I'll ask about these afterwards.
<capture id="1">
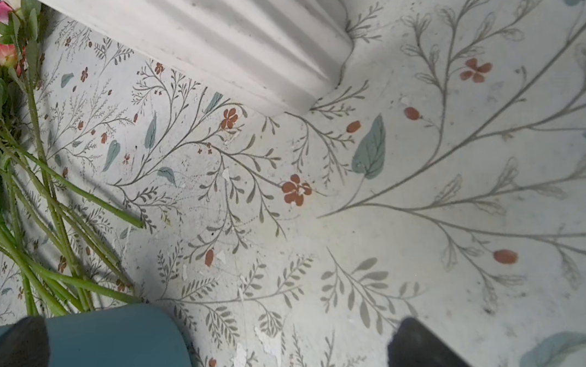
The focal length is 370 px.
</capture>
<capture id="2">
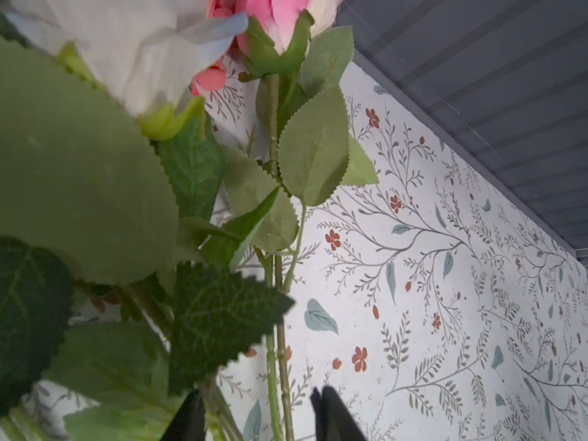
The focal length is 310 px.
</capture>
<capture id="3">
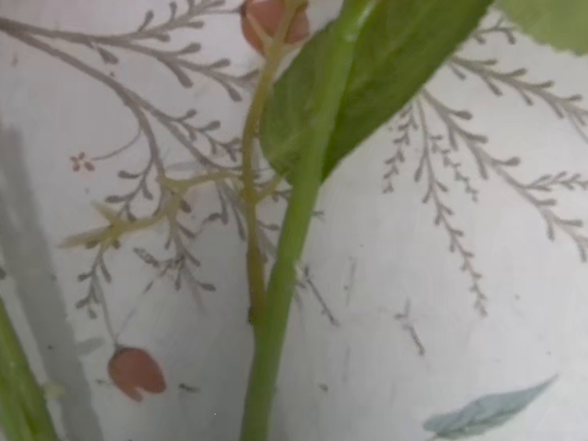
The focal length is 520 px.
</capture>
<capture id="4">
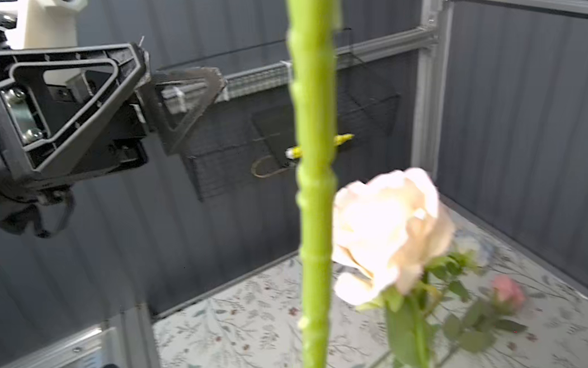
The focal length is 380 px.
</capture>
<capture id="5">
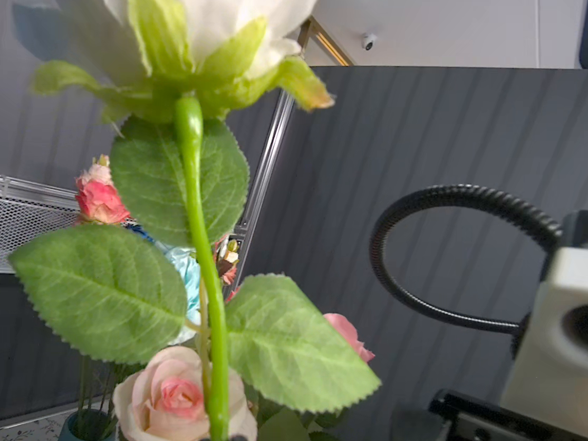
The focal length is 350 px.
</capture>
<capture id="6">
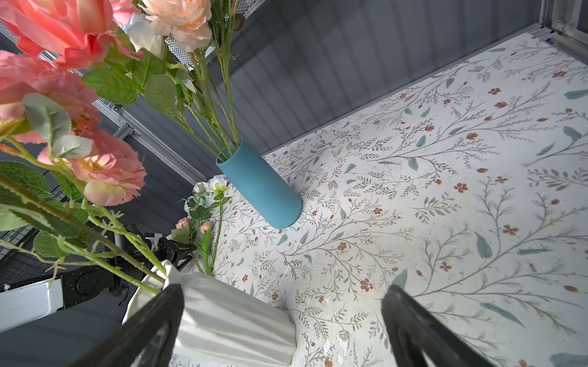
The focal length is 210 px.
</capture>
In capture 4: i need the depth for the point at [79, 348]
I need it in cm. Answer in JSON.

{"answer_cm": 71.8}

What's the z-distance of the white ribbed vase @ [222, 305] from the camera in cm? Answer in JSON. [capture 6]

{"answer_cm": 24.8}

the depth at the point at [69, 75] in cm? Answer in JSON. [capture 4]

{"answer_cm": 24.6}

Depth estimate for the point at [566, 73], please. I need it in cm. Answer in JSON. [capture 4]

{"answer_cm": 61.2}

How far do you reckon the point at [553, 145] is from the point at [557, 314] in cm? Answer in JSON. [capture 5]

{"answer_cm": 75.7}

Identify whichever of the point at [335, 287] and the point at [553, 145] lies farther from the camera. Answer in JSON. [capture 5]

{"answer": "point at [335, 287]"}

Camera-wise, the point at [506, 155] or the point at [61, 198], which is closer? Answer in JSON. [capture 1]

{"answer": "point at [506, 155]"}

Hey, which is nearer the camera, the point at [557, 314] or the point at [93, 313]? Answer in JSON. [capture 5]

{"answer": "point at [93, 313]"}

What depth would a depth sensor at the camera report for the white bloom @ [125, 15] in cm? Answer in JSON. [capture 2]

{"answer_cm": 7.9}

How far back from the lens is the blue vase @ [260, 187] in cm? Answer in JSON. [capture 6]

{"answer_cm": 42.4}

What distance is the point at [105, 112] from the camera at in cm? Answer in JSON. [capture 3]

{"answer_cm": 10.6}

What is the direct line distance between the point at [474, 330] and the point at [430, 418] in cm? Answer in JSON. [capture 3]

{"answer_cm": 1.9}

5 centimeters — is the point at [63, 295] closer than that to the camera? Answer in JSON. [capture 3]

{"answer": false}

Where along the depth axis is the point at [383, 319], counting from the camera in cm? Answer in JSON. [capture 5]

{"answer_cm": 86.9}

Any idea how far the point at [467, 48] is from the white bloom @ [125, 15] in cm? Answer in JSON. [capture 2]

{"answer_cm": 34.4}

